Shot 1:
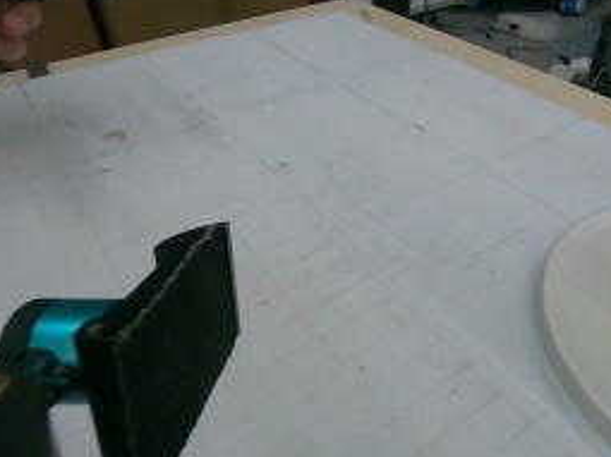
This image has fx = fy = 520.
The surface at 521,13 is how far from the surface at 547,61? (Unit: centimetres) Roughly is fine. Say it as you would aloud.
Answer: Sixty-eight centimetres
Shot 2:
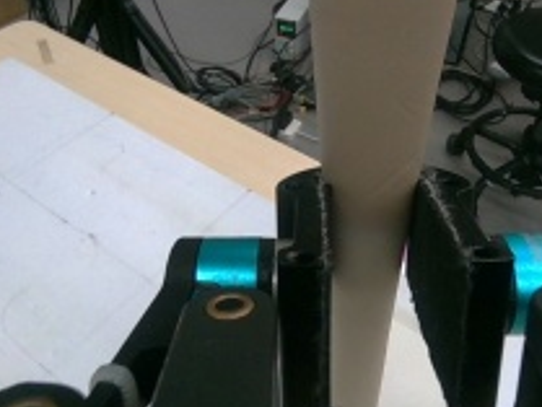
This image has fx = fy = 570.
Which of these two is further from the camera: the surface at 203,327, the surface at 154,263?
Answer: The surface at 154,263
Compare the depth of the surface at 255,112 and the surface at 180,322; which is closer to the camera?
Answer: The surface at 180,322
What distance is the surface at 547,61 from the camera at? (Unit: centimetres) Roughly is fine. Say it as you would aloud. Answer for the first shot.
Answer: Two hundred fifteen centimetres
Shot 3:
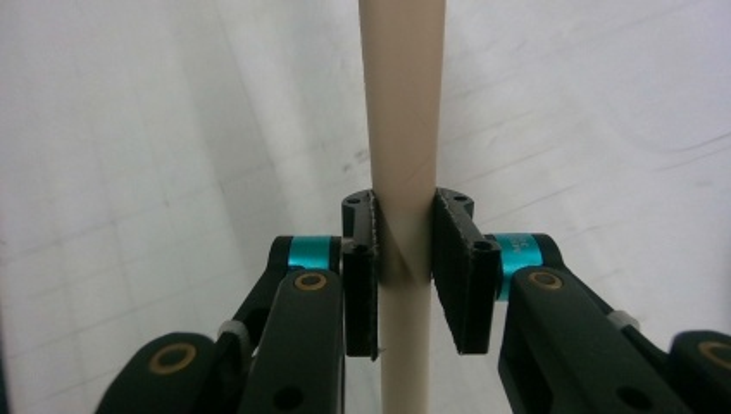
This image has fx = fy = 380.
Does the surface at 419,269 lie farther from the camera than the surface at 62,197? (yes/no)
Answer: No
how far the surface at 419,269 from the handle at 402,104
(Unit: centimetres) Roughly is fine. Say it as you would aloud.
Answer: Four centimetres
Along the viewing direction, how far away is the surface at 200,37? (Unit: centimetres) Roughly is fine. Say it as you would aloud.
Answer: Eighteen centimetres
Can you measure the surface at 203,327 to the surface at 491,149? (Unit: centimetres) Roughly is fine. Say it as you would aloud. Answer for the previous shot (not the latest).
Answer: One hundred fifty-eight centimetres
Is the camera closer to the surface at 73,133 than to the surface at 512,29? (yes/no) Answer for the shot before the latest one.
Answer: Yes
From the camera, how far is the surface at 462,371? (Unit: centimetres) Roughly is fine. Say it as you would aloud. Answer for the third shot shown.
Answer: Fourteen centimetres
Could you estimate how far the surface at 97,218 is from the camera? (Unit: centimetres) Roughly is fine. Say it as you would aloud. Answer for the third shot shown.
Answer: Sixteen centimetres
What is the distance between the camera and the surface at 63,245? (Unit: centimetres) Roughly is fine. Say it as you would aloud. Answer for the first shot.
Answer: Thirty-five centimetres
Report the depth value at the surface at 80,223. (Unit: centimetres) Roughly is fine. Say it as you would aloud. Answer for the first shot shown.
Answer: Thirty-seven centimetres
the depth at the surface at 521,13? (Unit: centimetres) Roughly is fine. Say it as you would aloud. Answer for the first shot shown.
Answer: Two hundred sixty-six centimetres
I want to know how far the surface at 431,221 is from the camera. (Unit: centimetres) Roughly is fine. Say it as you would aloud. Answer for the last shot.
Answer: Ten centimetres
